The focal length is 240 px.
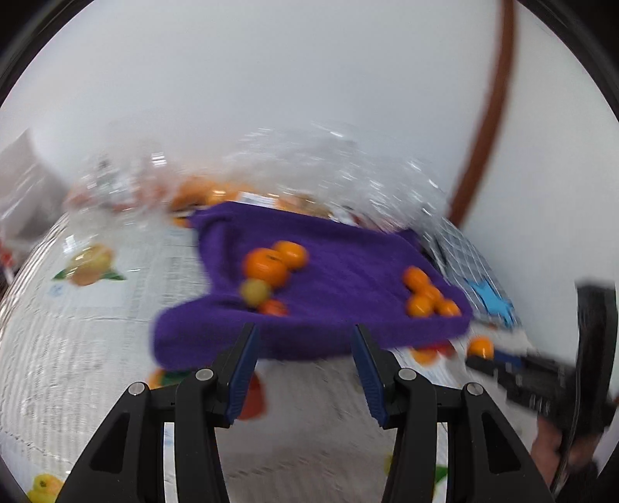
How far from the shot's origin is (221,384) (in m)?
0.07

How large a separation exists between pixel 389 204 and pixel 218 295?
40.3 cm

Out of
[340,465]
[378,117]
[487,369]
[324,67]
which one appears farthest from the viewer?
[378,117]

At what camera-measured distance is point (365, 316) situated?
0.831 feet

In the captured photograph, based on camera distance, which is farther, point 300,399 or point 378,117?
point 378,117

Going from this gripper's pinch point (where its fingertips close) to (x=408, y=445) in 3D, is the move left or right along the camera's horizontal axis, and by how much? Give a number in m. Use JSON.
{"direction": "right", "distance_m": 0.027}

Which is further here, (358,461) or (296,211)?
(296,211)

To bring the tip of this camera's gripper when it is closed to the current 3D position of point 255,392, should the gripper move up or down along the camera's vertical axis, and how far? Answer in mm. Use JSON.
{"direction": "down", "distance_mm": 53}

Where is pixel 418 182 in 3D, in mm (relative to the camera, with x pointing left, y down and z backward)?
(-216, -164, -403)

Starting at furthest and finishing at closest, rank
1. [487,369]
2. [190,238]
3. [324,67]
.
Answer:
1. [324,67]
2. [190,238]
3. [487,369]

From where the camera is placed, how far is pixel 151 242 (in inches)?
9.37

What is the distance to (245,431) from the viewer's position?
0.397 ft

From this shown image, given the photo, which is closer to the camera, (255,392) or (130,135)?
(255,392)

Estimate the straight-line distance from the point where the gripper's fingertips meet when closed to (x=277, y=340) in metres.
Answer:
0.05

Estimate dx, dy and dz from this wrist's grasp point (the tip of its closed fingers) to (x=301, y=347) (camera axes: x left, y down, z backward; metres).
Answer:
(0.003, 0.027, -0.049)

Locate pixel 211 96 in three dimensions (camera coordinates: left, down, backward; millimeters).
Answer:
(168, -306, -320)

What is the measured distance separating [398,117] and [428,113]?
0.11m

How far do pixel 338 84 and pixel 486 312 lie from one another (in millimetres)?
521

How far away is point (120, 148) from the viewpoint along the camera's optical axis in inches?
11.87

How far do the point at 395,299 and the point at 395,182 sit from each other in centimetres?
25.4

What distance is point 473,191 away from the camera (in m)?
0.61

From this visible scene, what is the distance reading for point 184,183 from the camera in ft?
1.07

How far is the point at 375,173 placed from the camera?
437 mm

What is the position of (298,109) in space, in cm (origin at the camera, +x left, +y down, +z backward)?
(1.5, -30.8, -39.0)

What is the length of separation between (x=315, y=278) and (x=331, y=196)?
21.0 cm

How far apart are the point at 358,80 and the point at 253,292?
482 millimetres

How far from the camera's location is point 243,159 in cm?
37.2
